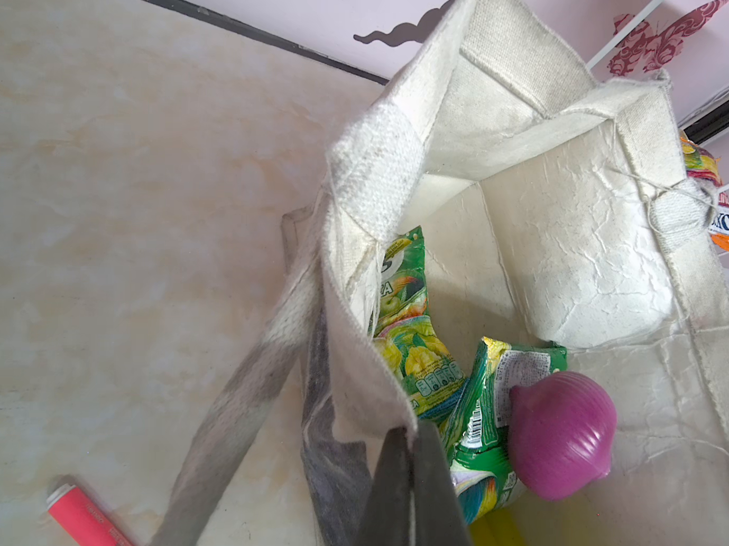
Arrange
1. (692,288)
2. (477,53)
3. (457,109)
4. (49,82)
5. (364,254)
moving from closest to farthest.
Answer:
(364,254) < (477,53) < (457,109) < (692,288) < (49,82)

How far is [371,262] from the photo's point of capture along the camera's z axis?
11.5cm

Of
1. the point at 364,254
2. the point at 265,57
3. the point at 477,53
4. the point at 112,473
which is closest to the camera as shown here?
the point at 364,254

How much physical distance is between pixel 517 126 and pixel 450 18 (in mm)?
80

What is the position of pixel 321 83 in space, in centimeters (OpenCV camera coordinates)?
(-5.6, -24.2, 47.7)

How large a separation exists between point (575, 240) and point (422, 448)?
0.23 m

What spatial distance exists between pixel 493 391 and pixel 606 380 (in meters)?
0.12

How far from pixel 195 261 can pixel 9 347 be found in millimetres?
126

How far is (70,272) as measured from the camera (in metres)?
0.31

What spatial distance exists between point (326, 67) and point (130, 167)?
278 millimetres

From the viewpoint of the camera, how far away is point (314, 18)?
1.579 ft

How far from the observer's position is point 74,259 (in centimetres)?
31.5

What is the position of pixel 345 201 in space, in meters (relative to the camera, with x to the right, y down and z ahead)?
(-0.005, -0.020, 0.106)

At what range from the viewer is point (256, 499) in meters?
0.30

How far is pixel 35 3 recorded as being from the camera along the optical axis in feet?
1.23

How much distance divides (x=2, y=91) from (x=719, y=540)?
2.035ft

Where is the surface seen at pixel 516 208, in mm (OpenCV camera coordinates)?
(132, -52, 290)

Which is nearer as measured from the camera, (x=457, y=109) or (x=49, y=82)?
(x=457, y=109)

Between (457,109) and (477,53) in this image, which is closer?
(477,53)

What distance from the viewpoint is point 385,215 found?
117 millimetres

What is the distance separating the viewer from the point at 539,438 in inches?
7.86

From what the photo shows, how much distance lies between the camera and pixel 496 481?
8.73 inches

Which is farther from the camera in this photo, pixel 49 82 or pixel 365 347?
pixel 49 82
